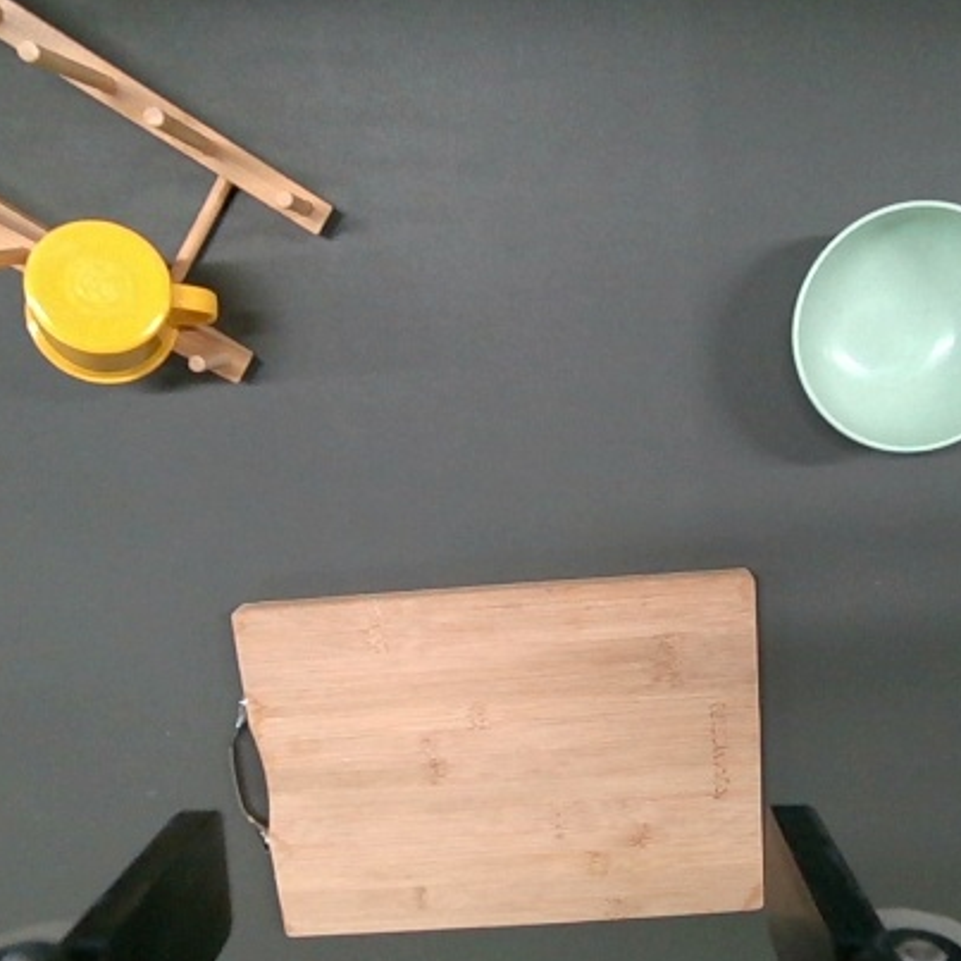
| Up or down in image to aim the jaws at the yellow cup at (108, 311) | up |
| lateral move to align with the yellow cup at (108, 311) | left by 8.4 inches |
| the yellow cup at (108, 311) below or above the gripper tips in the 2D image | above |
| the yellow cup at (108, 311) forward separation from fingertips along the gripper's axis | 11.9 inches |
